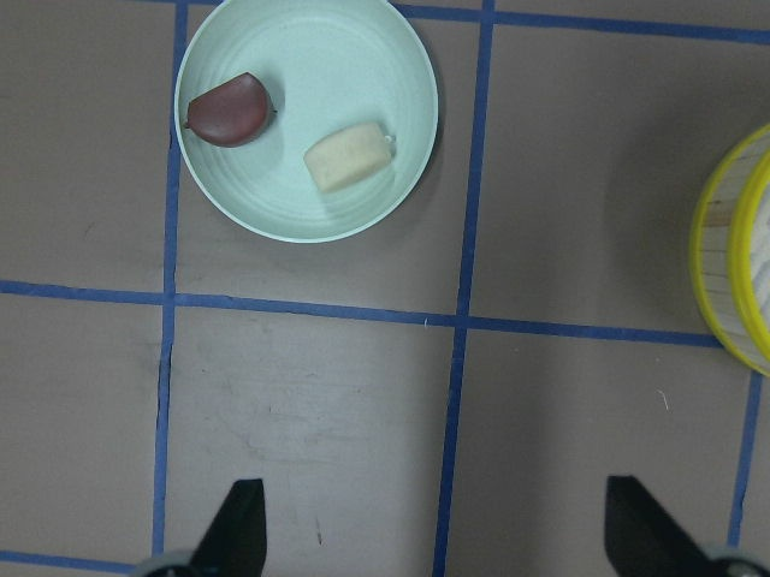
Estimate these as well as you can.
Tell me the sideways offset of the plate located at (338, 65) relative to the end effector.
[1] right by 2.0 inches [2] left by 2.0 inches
[2]
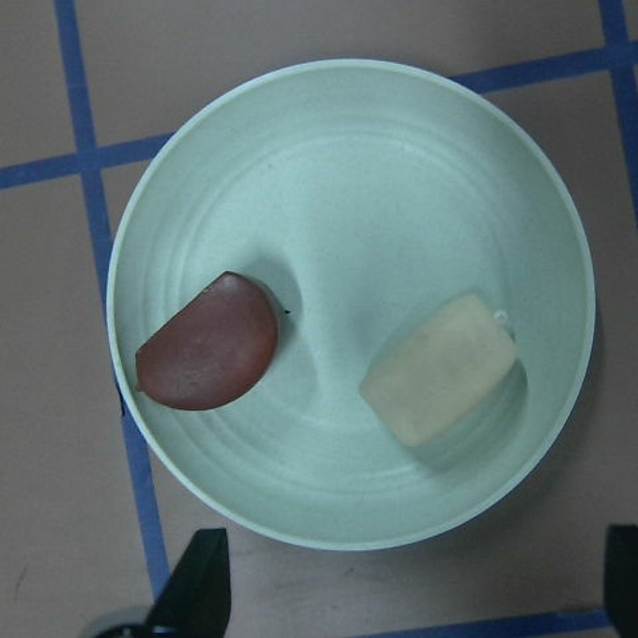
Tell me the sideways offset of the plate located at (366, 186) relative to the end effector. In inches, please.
Left by 0.5 inches
